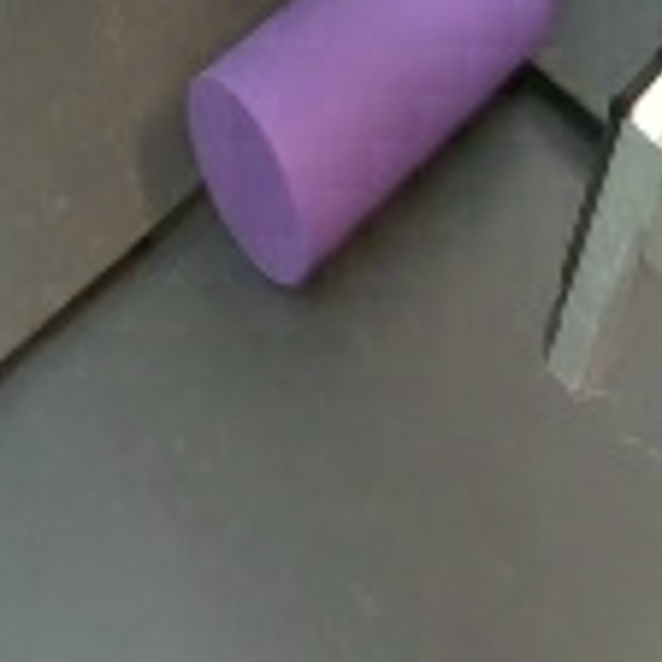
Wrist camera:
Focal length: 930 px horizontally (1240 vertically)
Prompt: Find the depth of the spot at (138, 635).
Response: 22.1cm

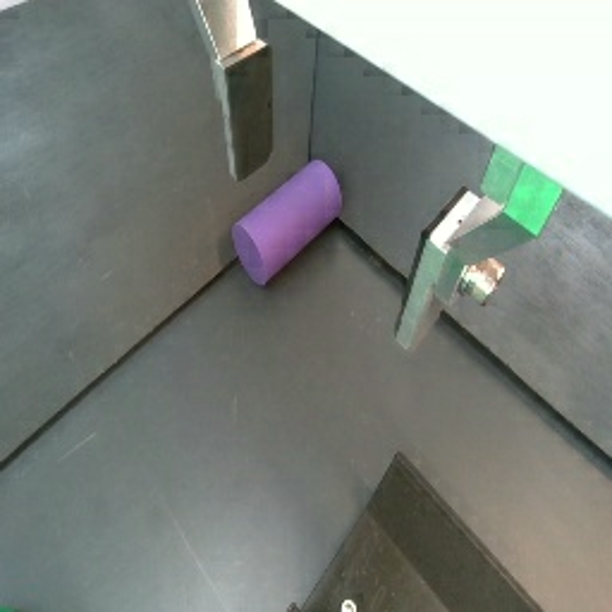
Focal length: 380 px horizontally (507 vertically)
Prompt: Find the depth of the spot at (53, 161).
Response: 28.6cm

